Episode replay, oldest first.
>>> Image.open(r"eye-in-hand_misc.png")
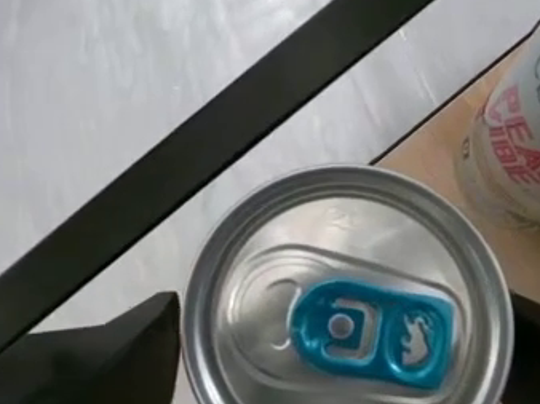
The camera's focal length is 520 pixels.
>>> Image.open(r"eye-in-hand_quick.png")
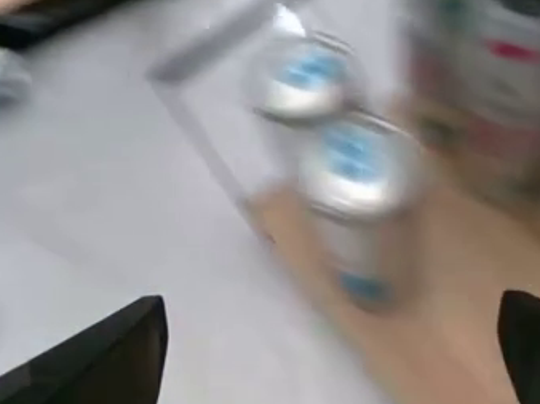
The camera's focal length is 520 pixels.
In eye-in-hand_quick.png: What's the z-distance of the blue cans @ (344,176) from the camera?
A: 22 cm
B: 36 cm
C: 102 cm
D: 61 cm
A
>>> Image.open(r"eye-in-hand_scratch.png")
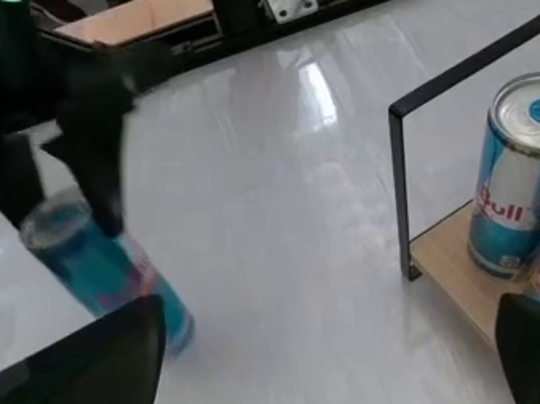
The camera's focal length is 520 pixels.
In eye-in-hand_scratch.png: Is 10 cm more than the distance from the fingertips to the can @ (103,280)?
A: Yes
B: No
B
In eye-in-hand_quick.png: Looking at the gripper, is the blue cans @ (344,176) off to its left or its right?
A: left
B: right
B
